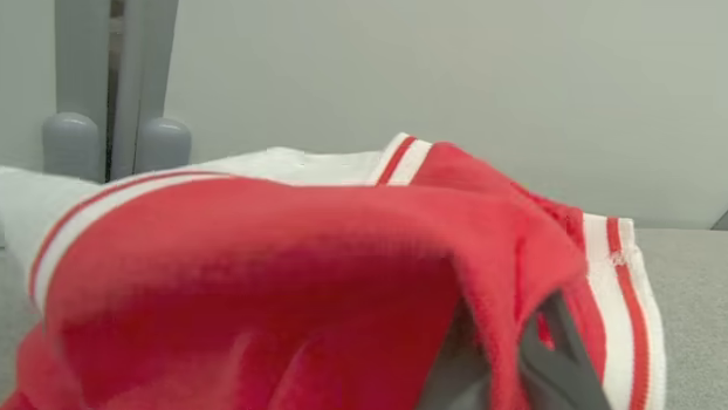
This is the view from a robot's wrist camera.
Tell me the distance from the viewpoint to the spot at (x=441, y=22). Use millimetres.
~590 mm.
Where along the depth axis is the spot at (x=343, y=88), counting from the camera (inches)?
~24.3 in.
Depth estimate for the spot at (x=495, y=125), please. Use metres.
~0.691 m.
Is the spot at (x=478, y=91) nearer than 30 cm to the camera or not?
Nope.
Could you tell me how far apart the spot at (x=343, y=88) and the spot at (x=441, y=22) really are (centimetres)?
~11.9 cm.
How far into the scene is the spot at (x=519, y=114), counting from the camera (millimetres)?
~685 mm.
